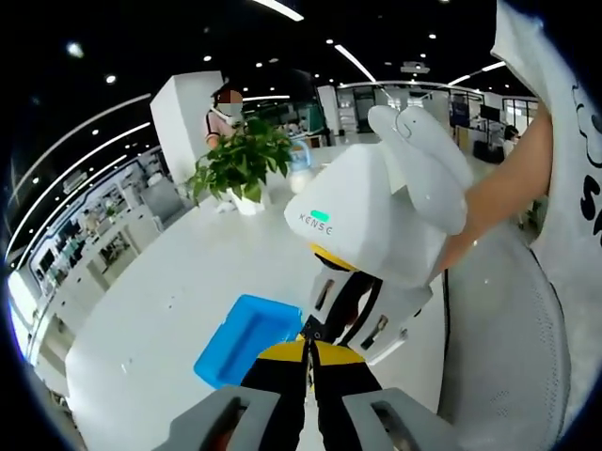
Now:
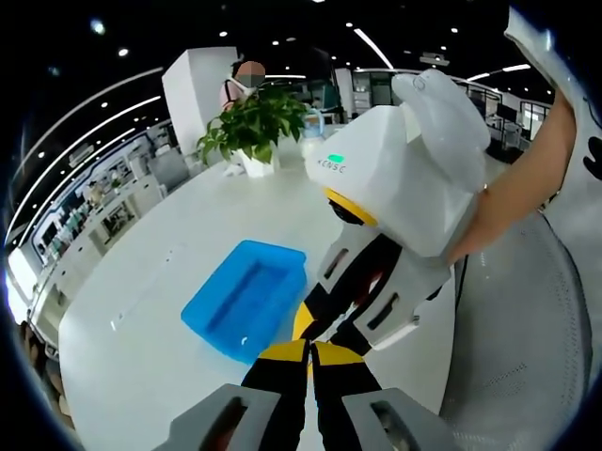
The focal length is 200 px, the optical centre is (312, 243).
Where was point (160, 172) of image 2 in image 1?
[153, 203]
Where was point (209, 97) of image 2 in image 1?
[197, 122]
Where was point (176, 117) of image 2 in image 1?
[165, 145]
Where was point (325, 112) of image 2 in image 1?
[312, 135]
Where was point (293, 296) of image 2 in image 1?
hidden
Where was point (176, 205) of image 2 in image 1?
[173, 244]
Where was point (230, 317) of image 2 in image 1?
[238, 366]
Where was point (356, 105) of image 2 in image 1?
[342, 122]
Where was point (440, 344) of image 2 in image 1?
[430, 379]
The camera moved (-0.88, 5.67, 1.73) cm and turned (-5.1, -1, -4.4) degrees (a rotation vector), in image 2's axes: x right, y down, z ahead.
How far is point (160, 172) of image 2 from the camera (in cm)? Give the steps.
Match in image 1: (153, 203)
Lens distortion: too large to triangulate
Estimated depth ~ 161.7 cm
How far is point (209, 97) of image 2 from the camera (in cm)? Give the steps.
Match in image 1: (197, 122)
Lens distortion: too large to triangulate
Estimated depth ~ 197.5 cm
